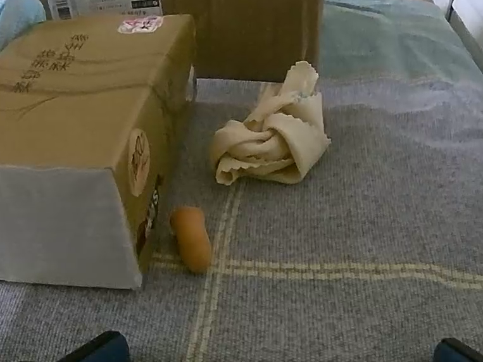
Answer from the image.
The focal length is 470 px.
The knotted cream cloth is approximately 3.7 cm in width.
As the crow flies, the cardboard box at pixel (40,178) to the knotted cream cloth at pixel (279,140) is 10.3 cm.
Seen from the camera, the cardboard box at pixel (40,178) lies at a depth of 13.2 cm.
